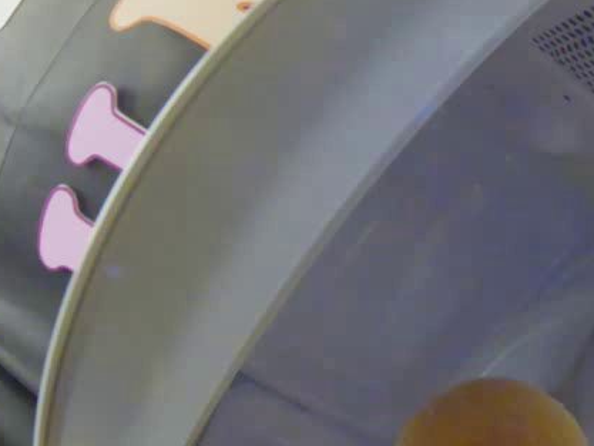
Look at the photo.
quick check: the surface at (346, 138) or the surface at (561, 315) closer to cam?
Answer: The surface at (346, 138)
quick check: the surface at (138, 429) or the surface at (436, 96) closer to cam?
Answer: The surface at (436, 96)
Give the depth of the surface at (160, 402) relative to the camera. I need it in meters.
Answer: 0.084 m
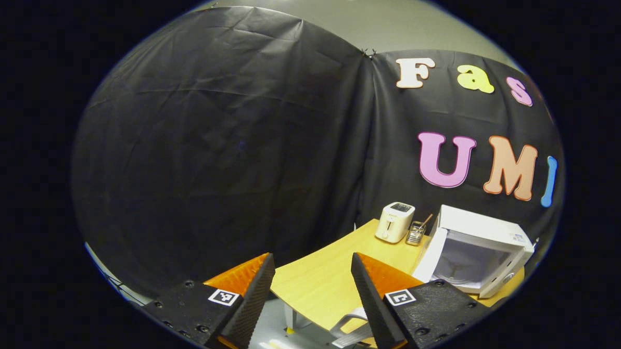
quick check: the white toaster @ (394, 221) or the surface at (329, 180) closer to cam?
Answer: The white toaster @ (394, 221)
quick check: the surface at (440, 225) or the surface at (224, 99) closer to cam?
Answer: The surface at (440, 225)
Give the depth of the small utensil holder @ (416, 232) relative to the camera. I need it in meters.
Answer: 0.587 m
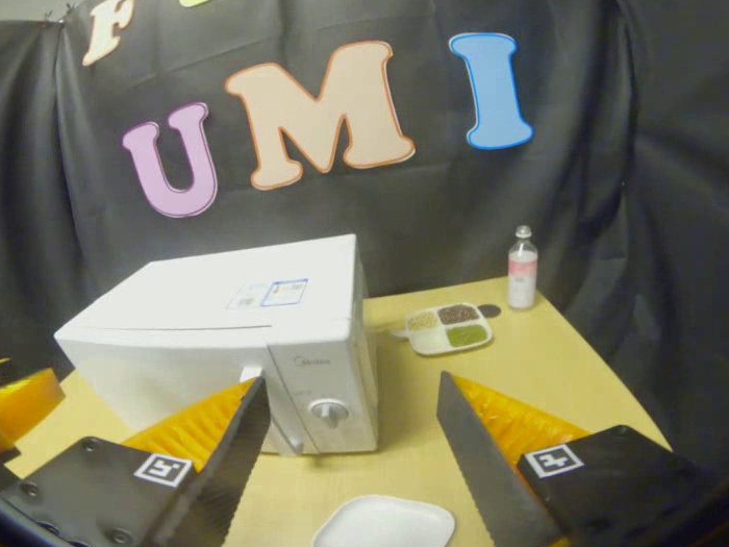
quick check: the small bottle @ (522, 269) or the microwave @ (231, 350) closer to cam?
Answer: The microwave
quick check: the surface at (210, 362) or the surface at (341, 176) closer to cam?
Answer: The surface at (210, 362)
Give the depth of the surface at (120, 153) relative to the camera. I need it in meters.
Answer: 0.654 m
